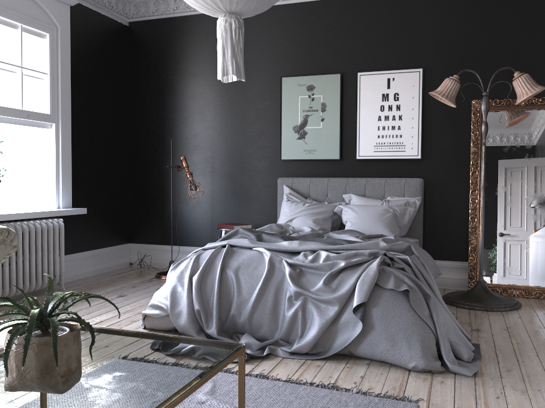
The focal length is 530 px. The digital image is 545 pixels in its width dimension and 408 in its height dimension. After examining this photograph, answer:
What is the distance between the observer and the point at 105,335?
7.67 ft

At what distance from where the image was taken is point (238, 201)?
7.15 m

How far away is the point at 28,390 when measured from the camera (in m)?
1.69

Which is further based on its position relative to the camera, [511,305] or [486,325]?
[511,305]

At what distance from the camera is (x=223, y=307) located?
13.5 ft

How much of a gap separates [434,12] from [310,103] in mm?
1779

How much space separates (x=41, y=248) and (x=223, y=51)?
11.5 feet

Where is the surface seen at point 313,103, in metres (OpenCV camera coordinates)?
(0.51, -1.27, 6.71)

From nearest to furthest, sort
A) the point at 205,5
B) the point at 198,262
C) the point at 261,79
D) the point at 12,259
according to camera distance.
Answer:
the point at 205,5 → the point at 198,262 → the point at 12,259 → the point at 261,79

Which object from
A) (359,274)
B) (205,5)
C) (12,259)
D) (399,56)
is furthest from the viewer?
(399,56)

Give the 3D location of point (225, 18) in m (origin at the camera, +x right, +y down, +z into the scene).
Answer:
(-0.27, -1.08, 3.09)

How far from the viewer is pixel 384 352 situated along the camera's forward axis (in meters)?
3.61

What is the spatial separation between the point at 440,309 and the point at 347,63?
3703mm

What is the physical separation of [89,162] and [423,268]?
15.0 ft

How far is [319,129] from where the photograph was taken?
6693mm

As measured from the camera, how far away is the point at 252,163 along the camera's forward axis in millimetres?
7060

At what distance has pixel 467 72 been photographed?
615 centimetres

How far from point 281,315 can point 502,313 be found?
2471 millimetres

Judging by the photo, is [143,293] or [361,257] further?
[143,293]

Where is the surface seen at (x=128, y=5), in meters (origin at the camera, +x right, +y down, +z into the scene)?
(-2.03, -2.81, 7.46)

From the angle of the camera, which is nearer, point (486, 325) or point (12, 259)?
point (486, 325)

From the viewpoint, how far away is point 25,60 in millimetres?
5688

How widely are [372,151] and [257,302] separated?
10.3 ft
